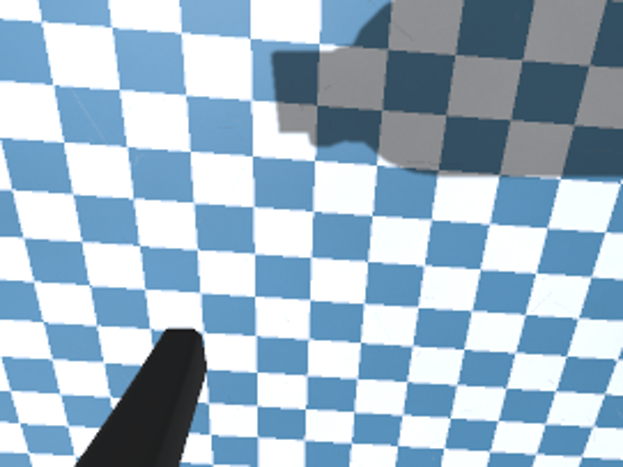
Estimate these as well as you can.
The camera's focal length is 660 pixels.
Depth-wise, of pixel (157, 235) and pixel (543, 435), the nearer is pixel (157, 235).
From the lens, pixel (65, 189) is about 7.1 in away.
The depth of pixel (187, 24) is 5.9 in.
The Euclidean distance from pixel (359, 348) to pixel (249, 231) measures 2.1 in.
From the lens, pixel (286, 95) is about 6.2 in away.
